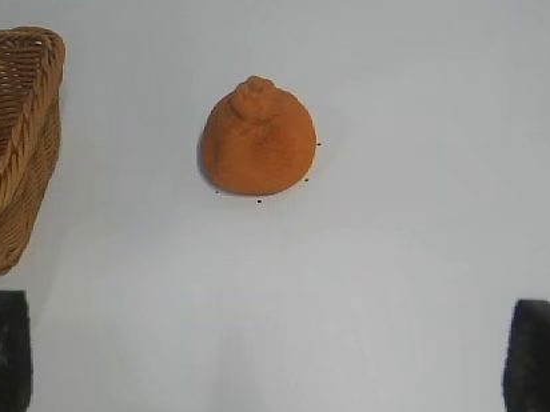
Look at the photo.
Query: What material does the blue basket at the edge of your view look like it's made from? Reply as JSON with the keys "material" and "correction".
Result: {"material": "woven wicker", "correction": "The basket is brown, not blue."}
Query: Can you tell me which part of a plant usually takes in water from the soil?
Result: The roots
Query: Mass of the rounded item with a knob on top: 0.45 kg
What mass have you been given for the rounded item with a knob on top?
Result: 0.45 kg
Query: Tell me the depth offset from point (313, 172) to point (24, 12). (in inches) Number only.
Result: 7.2
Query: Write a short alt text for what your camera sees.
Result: A rounded orange object with a knob on top sits on a pale surface, with part of a woven basket at the left.
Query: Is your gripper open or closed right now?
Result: Your gripper is open, with its two black fingers far apart.
